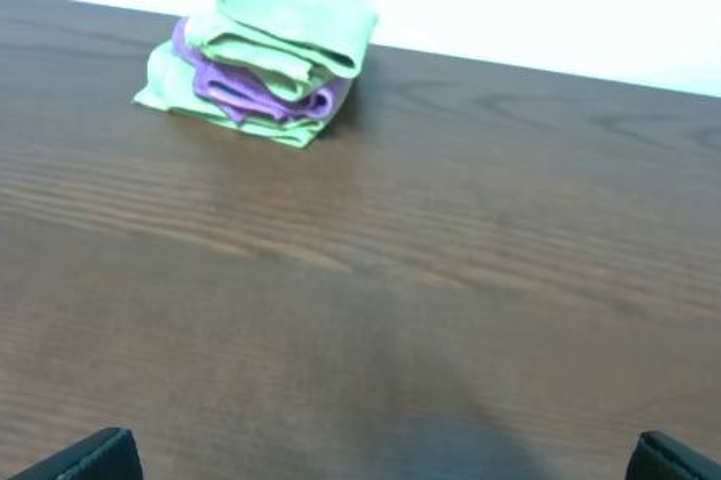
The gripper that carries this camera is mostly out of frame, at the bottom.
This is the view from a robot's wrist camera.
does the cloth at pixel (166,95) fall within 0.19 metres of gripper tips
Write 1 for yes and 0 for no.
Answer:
0
